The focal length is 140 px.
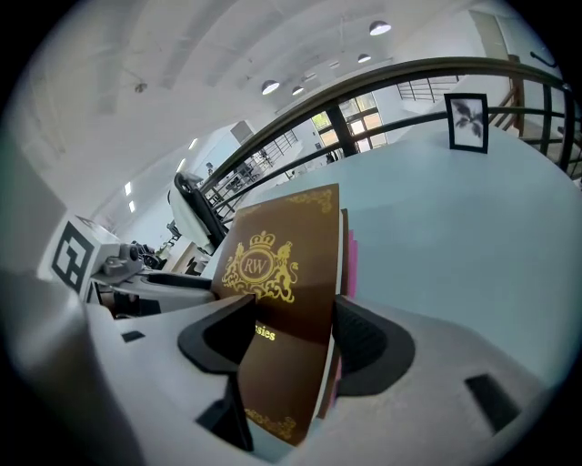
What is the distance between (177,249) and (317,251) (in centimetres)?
159.8

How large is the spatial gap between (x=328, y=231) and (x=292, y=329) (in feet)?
0.286

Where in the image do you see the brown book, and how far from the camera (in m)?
(274,265), 0.123 m

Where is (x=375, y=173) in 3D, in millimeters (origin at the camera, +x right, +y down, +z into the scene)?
(227, -150, 332)

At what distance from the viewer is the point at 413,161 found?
27.5cm

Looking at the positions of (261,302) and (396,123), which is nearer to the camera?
(261,302)

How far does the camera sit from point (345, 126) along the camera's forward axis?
0.490m

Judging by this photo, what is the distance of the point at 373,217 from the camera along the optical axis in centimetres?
24.2

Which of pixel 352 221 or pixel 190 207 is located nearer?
pixel 352 221

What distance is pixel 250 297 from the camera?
9.9 cm

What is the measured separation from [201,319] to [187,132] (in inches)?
160.80

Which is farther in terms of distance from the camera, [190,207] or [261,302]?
[190,207]

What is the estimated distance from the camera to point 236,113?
356.6 cm

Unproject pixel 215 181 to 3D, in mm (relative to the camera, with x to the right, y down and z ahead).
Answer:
(-577, -343, 913)

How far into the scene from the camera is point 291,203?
5.47 inches

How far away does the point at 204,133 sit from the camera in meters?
2.793

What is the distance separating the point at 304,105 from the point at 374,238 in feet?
1.944

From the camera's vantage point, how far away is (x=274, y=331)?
10.0 centimetres
